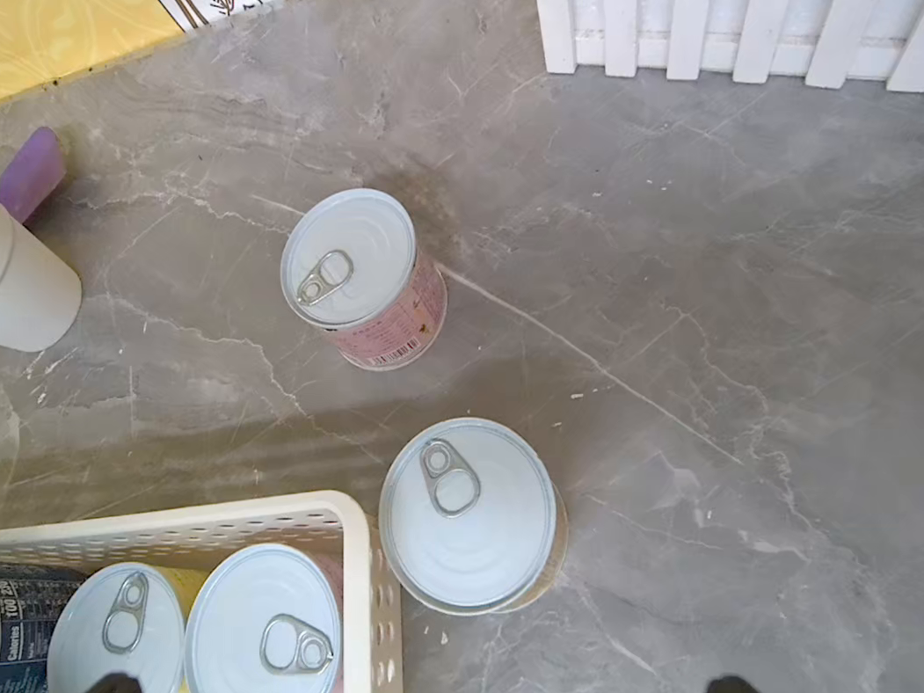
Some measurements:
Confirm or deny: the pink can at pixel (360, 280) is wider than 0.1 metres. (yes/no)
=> no
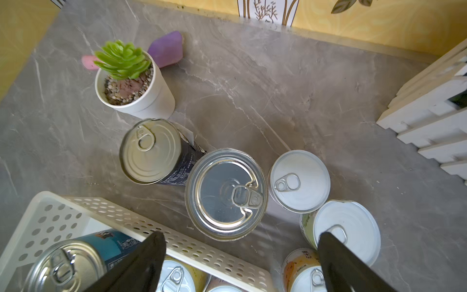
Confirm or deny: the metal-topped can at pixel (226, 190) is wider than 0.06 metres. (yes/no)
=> yes
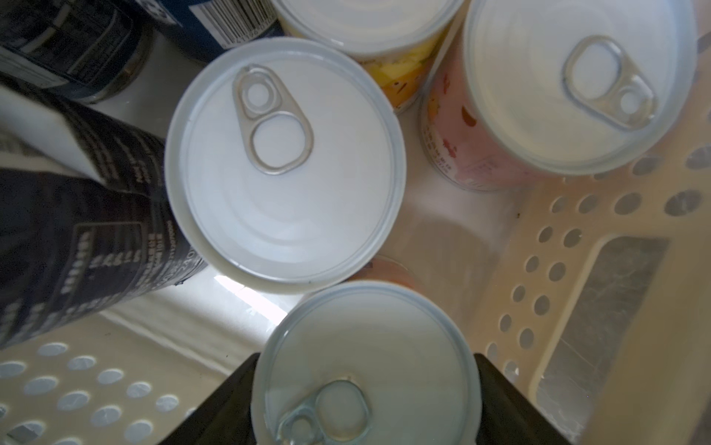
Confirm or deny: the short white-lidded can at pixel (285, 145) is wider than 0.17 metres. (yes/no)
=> no
